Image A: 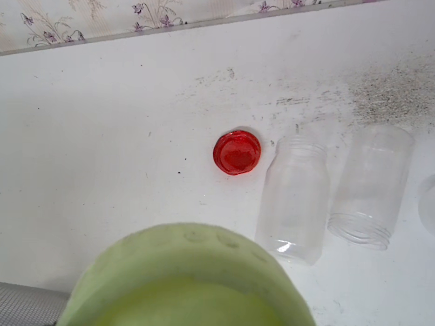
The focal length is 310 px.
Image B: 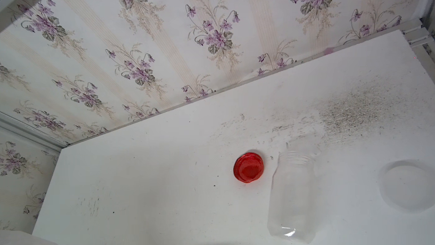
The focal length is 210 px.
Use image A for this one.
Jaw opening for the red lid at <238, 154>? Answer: 66 millimetres
